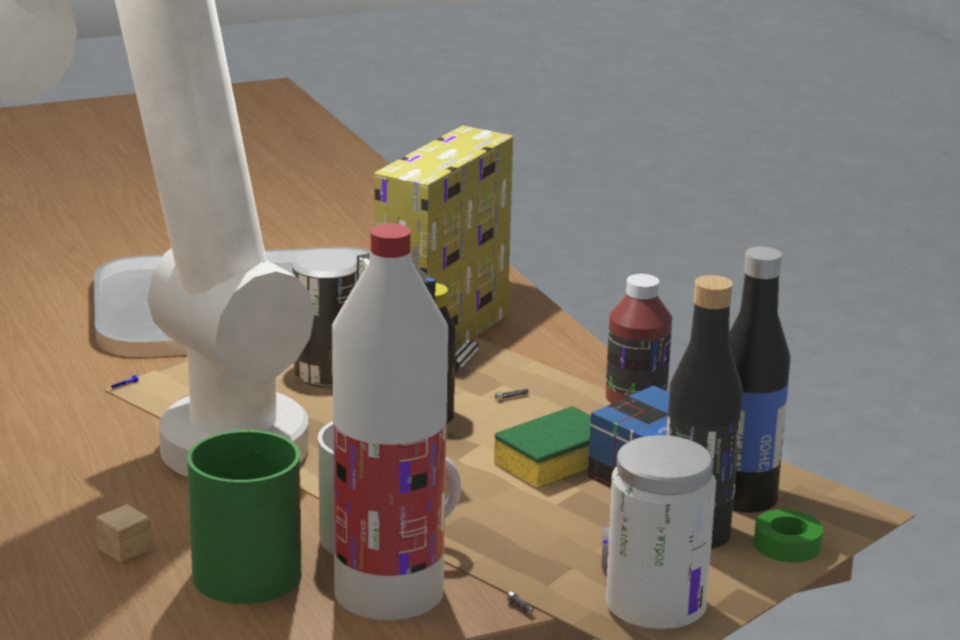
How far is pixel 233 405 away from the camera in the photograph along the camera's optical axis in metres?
1.791

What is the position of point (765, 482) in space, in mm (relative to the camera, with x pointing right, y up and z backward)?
(247, -141, -1760)

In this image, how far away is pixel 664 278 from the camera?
4.598m

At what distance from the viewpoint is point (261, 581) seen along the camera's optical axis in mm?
1613

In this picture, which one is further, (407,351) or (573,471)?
(573,471)

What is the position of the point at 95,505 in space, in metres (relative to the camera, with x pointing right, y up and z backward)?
(-0.332, -0.160, -1.759)

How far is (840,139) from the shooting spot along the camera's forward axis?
5.532 metres

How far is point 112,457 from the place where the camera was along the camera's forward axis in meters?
1.841

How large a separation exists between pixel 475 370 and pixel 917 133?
3811 mm

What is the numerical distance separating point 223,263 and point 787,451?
2.265m

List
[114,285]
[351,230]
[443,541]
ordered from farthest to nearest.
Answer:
[351,230]
[114,285]
[443,541]

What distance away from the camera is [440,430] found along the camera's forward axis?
1562 millimetres

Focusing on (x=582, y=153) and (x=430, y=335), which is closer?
(x=430, y=335)

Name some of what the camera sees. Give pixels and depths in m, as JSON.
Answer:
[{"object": "bottle", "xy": [638, 340], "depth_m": 1.919}]

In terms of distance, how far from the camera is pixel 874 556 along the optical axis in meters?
3.478

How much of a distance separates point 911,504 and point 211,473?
224.0 cm

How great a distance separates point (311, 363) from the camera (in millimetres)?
1968

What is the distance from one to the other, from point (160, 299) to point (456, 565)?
14.14 inches
